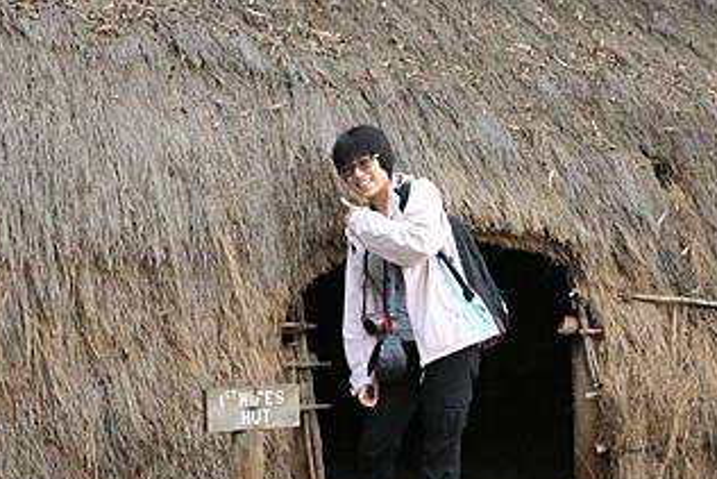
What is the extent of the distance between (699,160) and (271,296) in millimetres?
3259

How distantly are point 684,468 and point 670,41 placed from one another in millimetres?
3677

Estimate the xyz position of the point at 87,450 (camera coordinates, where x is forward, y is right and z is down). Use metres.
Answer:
(4.49, -1.14, 0.89)

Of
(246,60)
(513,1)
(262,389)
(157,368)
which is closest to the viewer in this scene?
(262,389)

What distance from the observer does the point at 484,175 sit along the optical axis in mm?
5944

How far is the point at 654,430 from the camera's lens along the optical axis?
5875 millimetres

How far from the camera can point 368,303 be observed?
4.91m

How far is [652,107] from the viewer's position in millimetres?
7116

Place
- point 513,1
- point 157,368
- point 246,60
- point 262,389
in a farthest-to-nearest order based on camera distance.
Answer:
point 513,1, point 246,60, point 157,368, point 262,389

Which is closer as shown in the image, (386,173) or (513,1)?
(386,173)

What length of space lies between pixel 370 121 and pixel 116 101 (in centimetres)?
141

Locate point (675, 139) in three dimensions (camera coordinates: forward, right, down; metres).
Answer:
(6.95, 2.03, -0.64)

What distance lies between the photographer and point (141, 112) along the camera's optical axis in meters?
5.30

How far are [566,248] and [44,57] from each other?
2973mm

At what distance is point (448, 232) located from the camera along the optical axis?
4740mm

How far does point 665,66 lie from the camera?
7.76 metres

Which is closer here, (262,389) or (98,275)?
(262,389)

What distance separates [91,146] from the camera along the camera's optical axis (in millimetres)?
5029

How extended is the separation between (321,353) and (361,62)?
328cm

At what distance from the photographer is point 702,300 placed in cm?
627

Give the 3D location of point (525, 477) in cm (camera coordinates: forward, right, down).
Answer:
(742, 115, 164)

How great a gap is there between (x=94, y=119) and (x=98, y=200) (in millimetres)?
477

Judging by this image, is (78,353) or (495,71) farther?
(495,71)
